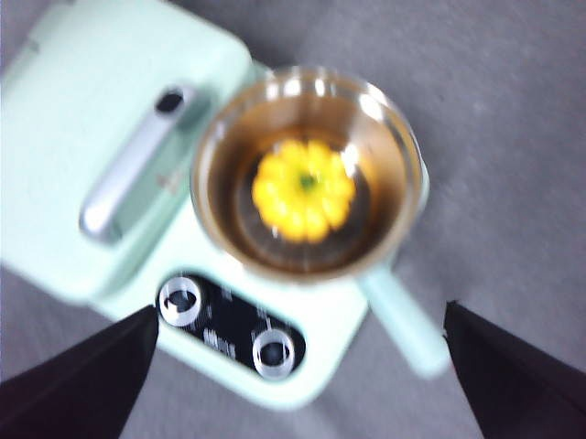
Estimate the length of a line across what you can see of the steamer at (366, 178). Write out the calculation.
Physical span ≈ 13.2 cm
Endpoints: (302, 289), (403, 116)
Span in pixels = √((403 − 302)² + (289 − 116)²) = 200 px
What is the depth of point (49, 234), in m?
0.313
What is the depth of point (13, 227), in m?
0.314
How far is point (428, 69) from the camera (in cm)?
43.5
